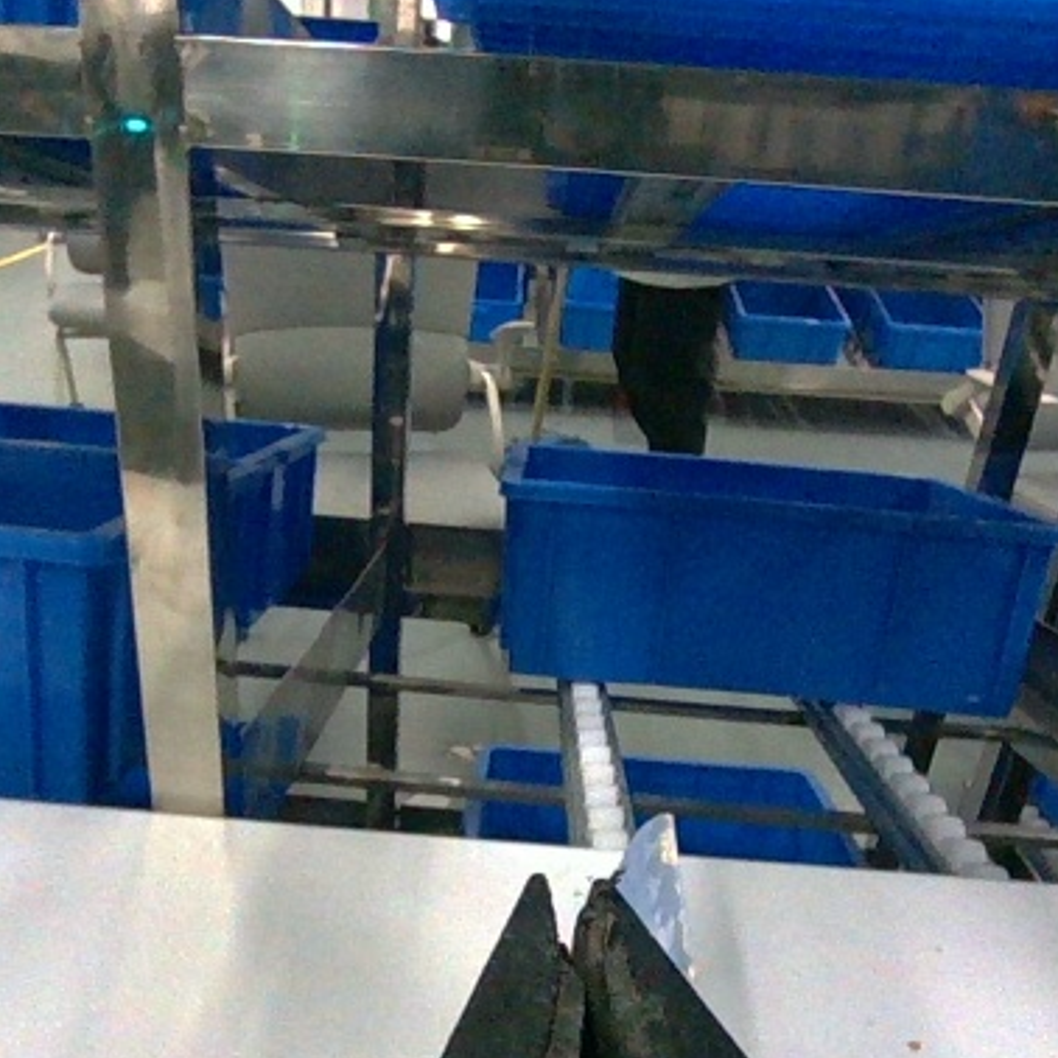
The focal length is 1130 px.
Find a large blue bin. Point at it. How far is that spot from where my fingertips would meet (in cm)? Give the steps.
Where the fingertips would meet: at (567, 904), depth ≈ 10.1 cm
Large blue bin: at (659, 569), depth ≈ 93.1 cm
Ahead = object depth - fingertip depth = 93.1 - 10.1 = 83.0 cm
Right of the fingertips ≈ 14.9 cm
Down from the fingertips ≈ -8.9 cm
Total distance = √(ahead² + right² + down²) = √(83.0² + 14.9² + (-8.9)²) = 84.8 cm
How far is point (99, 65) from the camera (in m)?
0.410
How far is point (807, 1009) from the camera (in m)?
0.474
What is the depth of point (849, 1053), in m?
0.454
